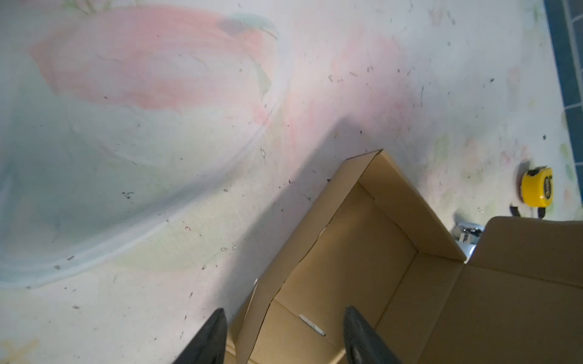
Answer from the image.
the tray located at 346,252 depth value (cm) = 22.2
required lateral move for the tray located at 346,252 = right
